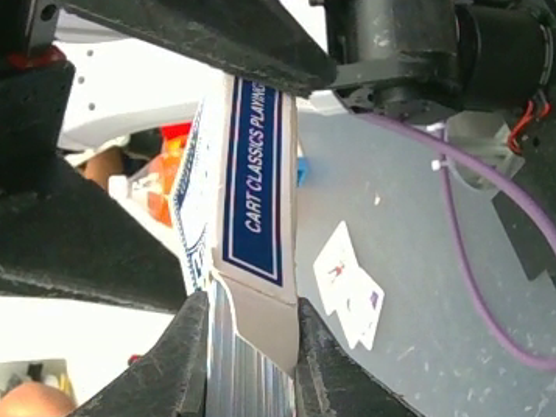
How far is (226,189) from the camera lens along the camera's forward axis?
0.13 m

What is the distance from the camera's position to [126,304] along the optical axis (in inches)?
8.04

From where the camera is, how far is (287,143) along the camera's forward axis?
147mm

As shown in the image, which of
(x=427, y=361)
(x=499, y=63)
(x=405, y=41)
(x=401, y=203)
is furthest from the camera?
(x=401, y=203)

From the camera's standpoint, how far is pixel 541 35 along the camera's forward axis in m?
0.41

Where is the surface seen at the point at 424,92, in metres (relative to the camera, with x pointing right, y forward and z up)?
(0.079, 0.373, 0.063)

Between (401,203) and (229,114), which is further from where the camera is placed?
(401,203)

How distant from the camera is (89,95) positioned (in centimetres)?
41.0

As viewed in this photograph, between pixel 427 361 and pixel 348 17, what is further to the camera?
pixel 427 361

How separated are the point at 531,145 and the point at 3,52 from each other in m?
0.34

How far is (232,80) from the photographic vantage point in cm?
15.4

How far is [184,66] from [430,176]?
0.24 m

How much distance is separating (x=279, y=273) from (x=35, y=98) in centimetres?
12.9

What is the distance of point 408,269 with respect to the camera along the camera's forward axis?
1.895ft

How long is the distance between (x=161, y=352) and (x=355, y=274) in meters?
0.57

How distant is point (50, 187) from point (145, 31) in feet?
0.33

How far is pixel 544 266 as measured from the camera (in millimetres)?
431

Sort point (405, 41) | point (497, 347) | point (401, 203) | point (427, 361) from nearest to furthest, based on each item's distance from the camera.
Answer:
1. point (405, 41)
2. point (497, 347)
3. point (427, 361)
4. point (401, 203)

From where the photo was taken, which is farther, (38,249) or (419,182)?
(419,182)

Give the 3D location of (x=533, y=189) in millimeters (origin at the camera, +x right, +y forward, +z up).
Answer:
(165, 441, 12)

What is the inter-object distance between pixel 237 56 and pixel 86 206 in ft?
0.33

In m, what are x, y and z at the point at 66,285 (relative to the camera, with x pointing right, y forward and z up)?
(-0.063, 0.200, -0.023)

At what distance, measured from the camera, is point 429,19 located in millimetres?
362
